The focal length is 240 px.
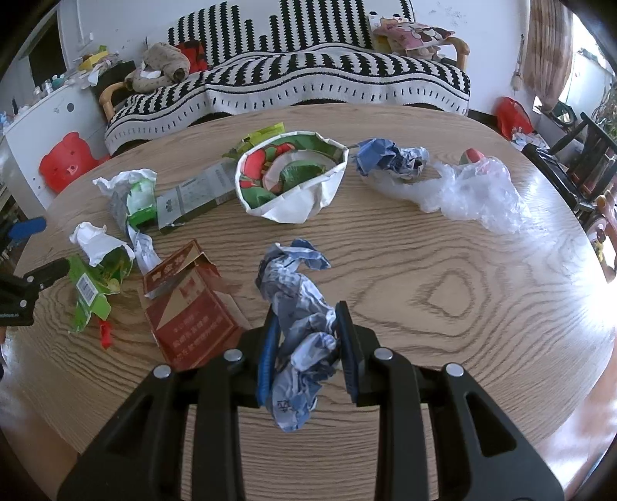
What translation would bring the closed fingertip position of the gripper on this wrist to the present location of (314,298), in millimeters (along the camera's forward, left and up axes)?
(-18, -1, 15)

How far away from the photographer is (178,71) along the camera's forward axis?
2.300 ft

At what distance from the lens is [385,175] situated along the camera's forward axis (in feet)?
0.68

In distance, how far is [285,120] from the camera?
1.129 ft

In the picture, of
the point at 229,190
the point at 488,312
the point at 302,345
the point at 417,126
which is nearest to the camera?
the point at 302,345

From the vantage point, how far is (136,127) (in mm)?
708

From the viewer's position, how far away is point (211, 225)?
212 millimetres

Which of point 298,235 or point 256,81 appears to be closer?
point 298,235

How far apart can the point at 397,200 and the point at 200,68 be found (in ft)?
4.13

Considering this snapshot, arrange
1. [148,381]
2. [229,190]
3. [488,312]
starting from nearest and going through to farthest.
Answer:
1. [148,381]
2. [488,312]
3. [229,190]

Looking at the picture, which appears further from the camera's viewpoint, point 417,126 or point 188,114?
point 188,114

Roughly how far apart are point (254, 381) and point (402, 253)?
148 millimetres

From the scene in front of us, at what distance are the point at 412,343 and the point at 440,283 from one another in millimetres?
53

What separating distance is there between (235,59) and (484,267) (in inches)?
55.08

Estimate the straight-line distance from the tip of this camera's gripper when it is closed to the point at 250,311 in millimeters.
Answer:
52

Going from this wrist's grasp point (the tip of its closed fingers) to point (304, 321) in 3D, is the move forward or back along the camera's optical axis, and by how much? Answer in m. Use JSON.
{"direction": "back", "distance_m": 0.027}

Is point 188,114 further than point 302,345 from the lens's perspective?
Yes

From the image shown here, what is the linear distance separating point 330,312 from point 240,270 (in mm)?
97

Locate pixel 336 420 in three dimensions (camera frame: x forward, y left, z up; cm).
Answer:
(11.3, -1.5, -9.7)

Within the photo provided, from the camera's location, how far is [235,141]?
1.034 ft

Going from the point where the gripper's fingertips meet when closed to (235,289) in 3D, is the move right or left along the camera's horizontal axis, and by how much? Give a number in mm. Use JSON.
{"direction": "left", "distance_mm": 57}

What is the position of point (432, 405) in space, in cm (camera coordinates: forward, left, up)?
(6.2, -4.2, -5.3)

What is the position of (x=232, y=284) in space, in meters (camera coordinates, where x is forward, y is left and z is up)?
(0.173, 0.059, -0.024)

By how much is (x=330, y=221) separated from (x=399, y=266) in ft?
0.23

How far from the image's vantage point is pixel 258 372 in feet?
0.23

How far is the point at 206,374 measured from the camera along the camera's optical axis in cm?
6.4

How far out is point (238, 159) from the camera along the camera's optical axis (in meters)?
0.23
